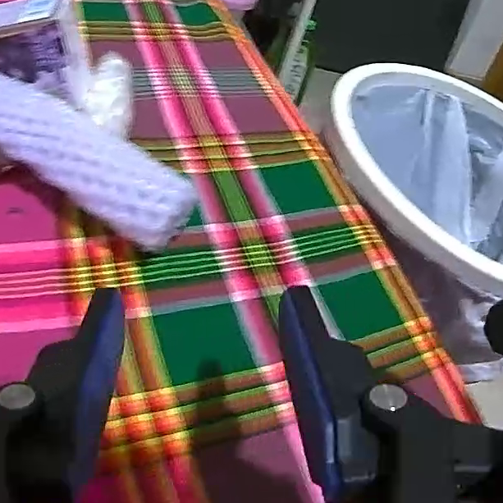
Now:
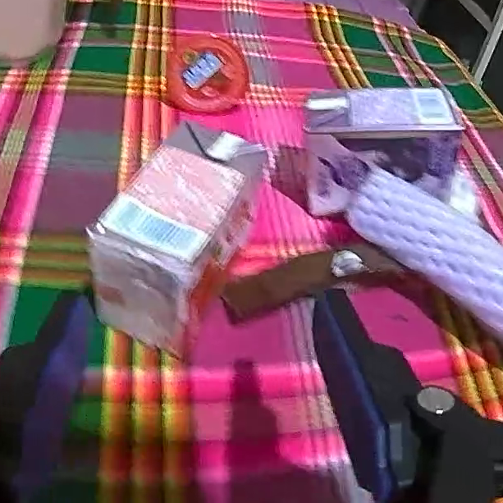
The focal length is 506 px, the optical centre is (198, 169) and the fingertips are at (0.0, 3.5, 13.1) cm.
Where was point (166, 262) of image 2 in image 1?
out of view
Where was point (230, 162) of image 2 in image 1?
out of view
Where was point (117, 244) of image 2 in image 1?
out of view
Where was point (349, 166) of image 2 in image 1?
out of view
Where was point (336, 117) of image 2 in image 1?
out of view
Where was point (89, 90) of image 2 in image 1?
out of view
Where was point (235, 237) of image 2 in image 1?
out of view
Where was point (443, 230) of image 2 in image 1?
[35, 118]
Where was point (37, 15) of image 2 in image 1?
out of view
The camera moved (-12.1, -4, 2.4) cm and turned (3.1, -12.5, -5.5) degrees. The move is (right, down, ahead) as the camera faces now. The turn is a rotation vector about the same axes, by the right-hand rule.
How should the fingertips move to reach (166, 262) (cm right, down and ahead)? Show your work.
In image 1: out of view, so can't triangulate
Depth by eye ≈ 14.5 cm
Right of the camera = (x − centre x) × depth ÷ focal length = (166 − 198) × 14.5 ÷ 506 = -0.9 cm
Down from the camera = (y − centre y) × depth ÷ focal length = (262 − 169) × 14.5 ÷ 506 = 2.7 cm
From the fingertips = (right, down, depth) − fingertips = (-0.9, 2.7, 14.5) − (0.0, 3.5, 13.1) = (-0.9, -0.8, 1.4) cm
Between the fingers? no
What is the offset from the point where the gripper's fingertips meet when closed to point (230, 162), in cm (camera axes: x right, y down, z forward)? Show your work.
In image 1: out of view, so can't triangulate
Depth by eye ≈ 18.2 cm
Right of the camera = (x − centre x) × depth ÷ focal length = (230 − 198) × 18.2 ÷ 506 = 1.2 cm
Down from the camera = (y − centre y) × depth ÷ focal length = (162 − 169) × 18.2 ÷ 506 = -0.3 cm
From the fingertips = (right, down, depth) − fingertips = (1.2, -0.3, 18.2) − (0.0, 3.5, 13.1) = (1.2, -3.8, 5.1) cm
Between the fingers? no
